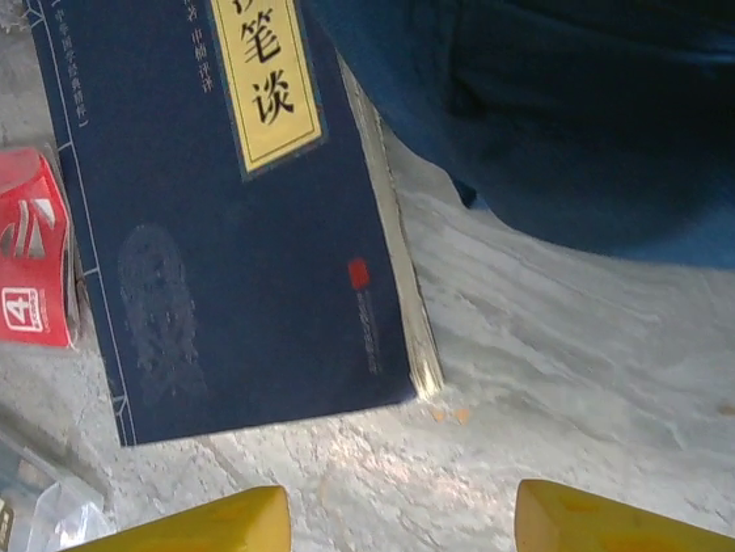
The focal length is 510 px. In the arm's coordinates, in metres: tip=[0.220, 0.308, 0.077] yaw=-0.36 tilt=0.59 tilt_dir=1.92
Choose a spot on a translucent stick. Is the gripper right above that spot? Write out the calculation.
Translucent stick: pixel (16, 498)
Going straight down, the gripper lands at: (484, 434)
Gap right in the image ≈ -0.190 m
Gap up in the image ≈ -0.041 m
Image right, in the arm's axes = (cos(yaw), sin(yaw)) = (cos(-0.36), sin(-0.36)) = (0.936, -0.352)
Image up, in the arm's axes = (-sin(yaw), cos(yaw)) = (0.352, 0.936)
Move = gap right * image right + gap up * image up = -0.190 * (0.936, -0.352) + (-0.041) * (0.352, 0.936) = (-0.192, 0.029) m
New position = tip + move = (0.220, 0.308) + (-0.192, 0.029) = (0.028, 0.337) m
Distance to move = sqrt((-0.192)^2 + 0.029^2) = 0.194 m
Lined up (within 0.02 m)? 0.194 >= 0.02, so no
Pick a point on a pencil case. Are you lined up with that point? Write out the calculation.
Pencil case: pixel (22, 249)
Going straight down, the gripper lands at: (484, 434)
Gap right in the image ≈ -0.190 m
Gap up in the image ≈ 0.061 m
Image right, in the arm's axes = (cos(yaw), sin(yaw)) = (cos(-0.36), sin(-0.36)) = (0.936, -0.352)
Image up, in the arm's axes = (-sin(yaw), cos(yaw)) = (0.352, 0.936)
Move = gap right * image right + gap up * image up = -0.190 * (0.936, -0.352) + 0.061 * (0.352, 0.936) = (-0.156, 0.124) m
New position = tip + move = (0.220, 0.308) + (-0.156, 0.124) = (0.064, 0.432) m
Distance to move = sqrt((-0.156)^2 + 0.124^2) = 0.199 m
Lined up (within 0.02 m)? 0.199 >= 0.02, so no
